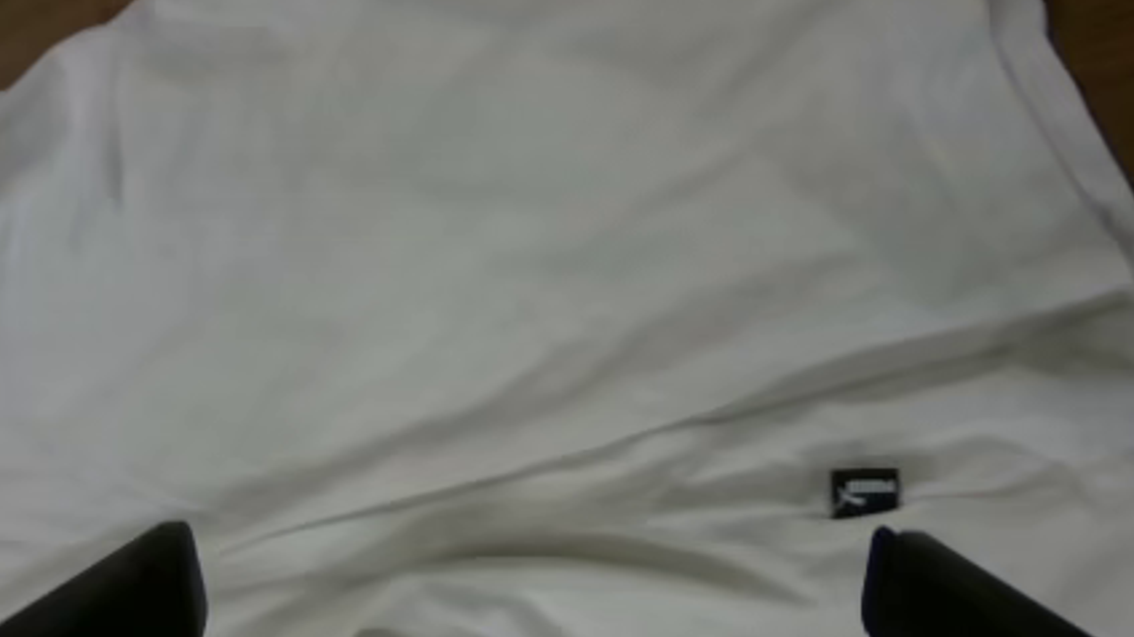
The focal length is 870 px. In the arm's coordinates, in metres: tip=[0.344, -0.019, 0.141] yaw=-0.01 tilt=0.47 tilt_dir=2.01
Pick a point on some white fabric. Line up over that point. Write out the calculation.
White fabric: at (565, 210)
Going straight down, the gripper lands at: (673, 372)
Error right in the picture ~ -0.030 m
Error up in the picture ~ 0.045 m
Picture right, in the arm's axes = (cos(yaw), sin(yaw)) = (cos(-0.01), sin(-0.01)) = (1.000, -0.010)
Picture up, in the arm's axes = (-sin(yaw), cos(yaw)) = (0.010, 1.000)
Move = error right * picture right + error up * picture up = -0.030 * (1.000, -0.010) + 0.045 * (0.010, 1.000) = (-0.030, 0.045) m
Goal = tip + move = (0.344, -0.019) + (-0.030, 0.045) = (0.314, 0.026) m
Distance to move = sqrt((-0.030)**2 + 0.045**2) = 0.054 m
Already lined up (within 0.02 m)? 0.054 >= 0.02, so no
